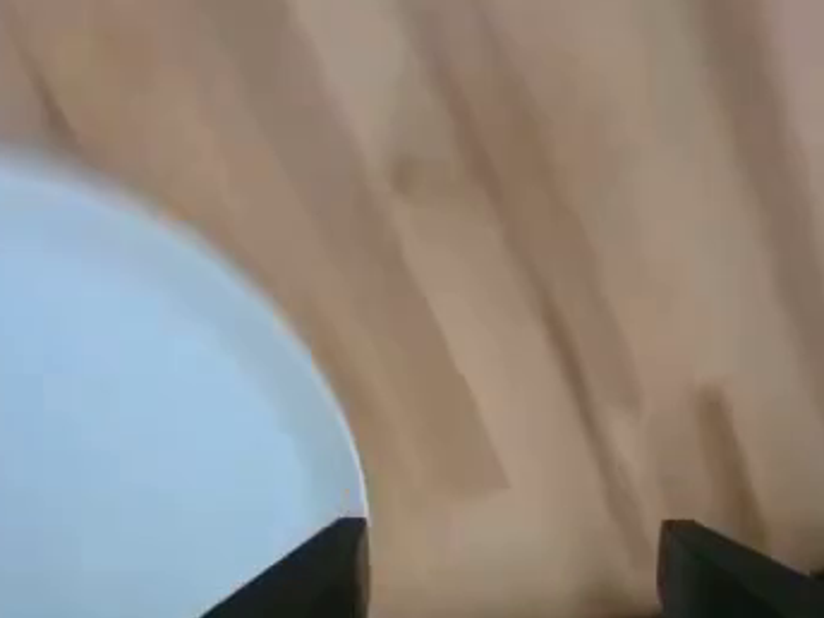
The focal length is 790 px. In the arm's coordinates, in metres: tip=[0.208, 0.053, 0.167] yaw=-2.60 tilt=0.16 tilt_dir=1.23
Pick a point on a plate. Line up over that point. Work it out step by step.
Plate: at (13, 422)
Going straight down, the gripper lands at: (557, 243)
Gap right in the picture ≈ -0.216 m
Gap up in the picture ≈ -0.076 m
Picture right, in the arm's axes = (cos(yaw), sin(yaw)) = (cos(-2.60), sin(-2.60)) = (-0.857, -0.516)
Picture up, in the arm's axes = (-sin(yaw), cos(yaw)) = (0.516, -0.857)
Move = gap right * picture right + gap up * picture up = -0.216 * (-0.857, -0.516) + (-0.076) * (0.516, -0.857) = (0.146, 0.177) m
Target = tip + move = (0.208, 0.053) + (0.146, 0.177) = (0.354, 0.230) m
Distance to move = sqrt(0.146^2 + 0.177^2) = 0.229 m
Lined up already (within 0.02 m)? 0.229 >= 0.02, so no
